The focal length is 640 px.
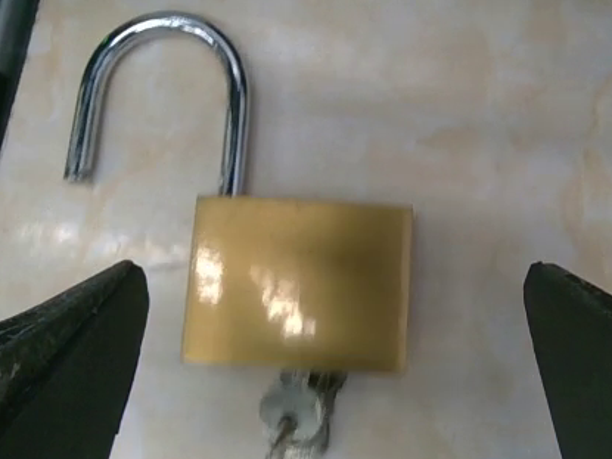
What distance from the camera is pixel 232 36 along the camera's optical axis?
21.4 cm

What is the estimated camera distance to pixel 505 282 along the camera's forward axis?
8.03 inches

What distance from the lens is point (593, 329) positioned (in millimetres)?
108

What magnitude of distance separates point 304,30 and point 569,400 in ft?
0.477

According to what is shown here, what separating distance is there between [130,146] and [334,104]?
0.068m

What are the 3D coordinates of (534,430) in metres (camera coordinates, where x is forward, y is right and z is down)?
(0.200, 0.073, 0.063)

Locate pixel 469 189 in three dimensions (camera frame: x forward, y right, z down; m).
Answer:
(0.207, 0.054, -0.013)

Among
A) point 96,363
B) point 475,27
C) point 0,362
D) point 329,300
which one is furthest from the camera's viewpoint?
point 475,27

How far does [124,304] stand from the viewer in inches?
5.44

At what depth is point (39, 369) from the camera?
0.102 metres

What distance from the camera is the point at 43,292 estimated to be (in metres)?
0.210

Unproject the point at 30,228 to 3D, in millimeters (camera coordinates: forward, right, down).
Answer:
(212, -88, -1)

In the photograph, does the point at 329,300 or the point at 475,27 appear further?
the point at 475,27

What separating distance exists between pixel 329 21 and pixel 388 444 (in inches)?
5.48

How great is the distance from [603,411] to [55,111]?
18.5cm

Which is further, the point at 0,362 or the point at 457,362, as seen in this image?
the point at 457,362

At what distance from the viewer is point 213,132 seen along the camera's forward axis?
0.693ft

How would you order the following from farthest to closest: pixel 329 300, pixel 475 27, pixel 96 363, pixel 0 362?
pixel 475 27, pixel 329 300, pixel 96 363, pixel 0 362

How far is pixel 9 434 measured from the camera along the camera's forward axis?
94mm

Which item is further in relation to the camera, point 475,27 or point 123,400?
point 475,27

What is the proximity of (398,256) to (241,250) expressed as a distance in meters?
0.047

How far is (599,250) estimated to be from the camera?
0.203m

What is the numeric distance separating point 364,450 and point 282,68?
0.413 ft
